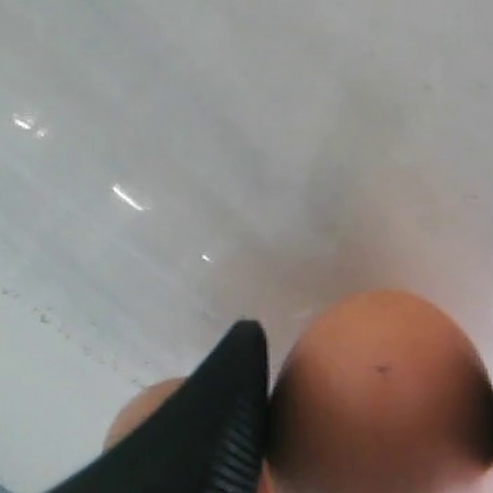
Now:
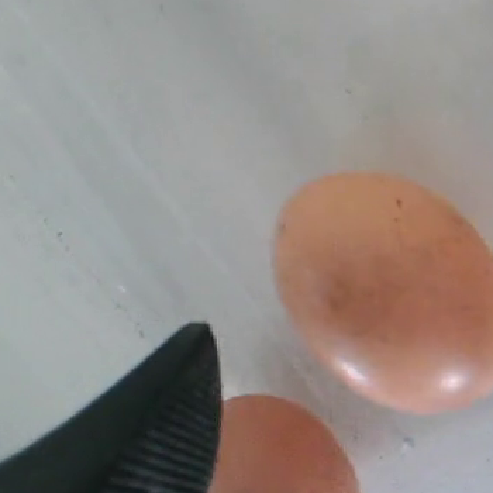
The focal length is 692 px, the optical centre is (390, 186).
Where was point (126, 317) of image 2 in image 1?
[17, 297]
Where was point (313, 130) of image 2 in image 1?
[155, 34]
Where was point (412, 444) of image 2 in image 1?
hidden
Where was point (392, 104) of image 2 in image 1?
out of view
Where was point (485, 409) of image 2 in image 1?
hidden
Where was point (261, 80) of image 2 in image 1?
out of view
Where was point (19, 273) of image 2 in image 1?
out of view
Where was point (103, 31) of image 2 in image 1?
out of view
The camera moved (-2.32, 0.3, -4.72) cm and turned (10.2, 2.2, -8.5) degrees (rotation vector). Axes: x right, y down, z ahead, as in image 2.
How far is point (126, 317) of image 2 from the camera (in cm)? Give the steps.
Match in image 1: (17, 297)
Lens distortion: small
Without the rotation = (17, 297) rotated by (-10.2, -2.2, 8.5) degrees = (-56, 369)
Parallax in x = -56 − 126 = -182 px
Pixels from centre = -56 − 390 = -446 px
Depth = (focal length × move right − pixels from centre × move ahead) / parallax = (692 × (-2.32) − (-446) × (-4.72)) / (-182) = (-1605.44 − 2105.12) / (-182) = -3710.56 / (-182) = 20.4 cm
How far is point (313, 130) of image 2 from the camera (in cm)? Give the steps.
Match in image 1: (155, 34)
Lens distortion: small
Without the rotation = (155, 34) rotated by (-10.2, -2.2, 8.5) degrees = (148, 124)
Parallax in x = 148 − 313 = -165 px
Pixels from centre = 148 − 390 = -242 px
Depth = (focal length × move right − pixels from centre × move ahead) / parallax = (692 × (-2.32) − (-242) × (-4.72)) / (-165) = (-1605.44 − 1142.24) / (-165) = -2747.68 / (-165) = 16.7 cm
